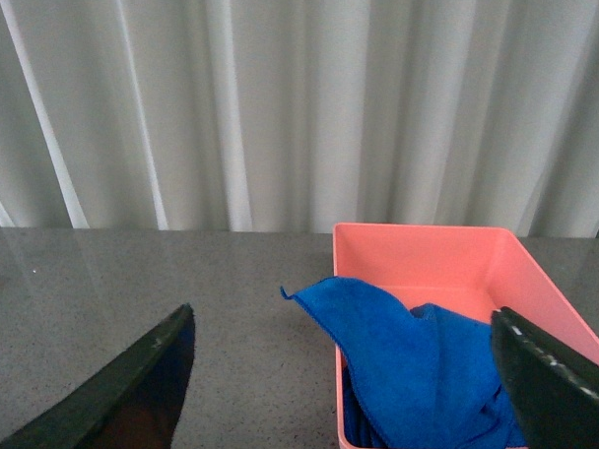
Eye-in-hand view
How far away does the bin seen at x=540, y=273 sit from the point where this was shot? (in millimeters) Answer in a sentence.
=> Its depth is about 439 millimeters.
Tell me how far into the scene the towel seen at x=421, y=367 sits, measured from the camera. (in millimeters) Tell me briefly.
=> Around 367 millimeters.
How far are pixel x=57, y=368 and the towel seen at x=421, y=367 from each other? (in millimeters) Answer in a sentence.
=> I'd say 405 millimeters.
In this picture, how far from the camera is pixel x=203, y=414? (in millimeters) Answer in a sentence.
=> I'd estimate 397 millimeters.
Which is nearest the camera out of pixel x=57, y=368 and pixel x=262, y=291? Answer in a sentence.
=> That's pixel x=57, y=368.
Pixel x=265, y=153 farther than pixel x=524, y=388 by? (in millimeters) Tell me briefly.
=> By about 577 millimeters.
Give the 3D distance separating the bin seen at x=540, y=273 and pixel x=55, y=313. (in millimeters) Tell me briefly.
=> About 618 millimeters.
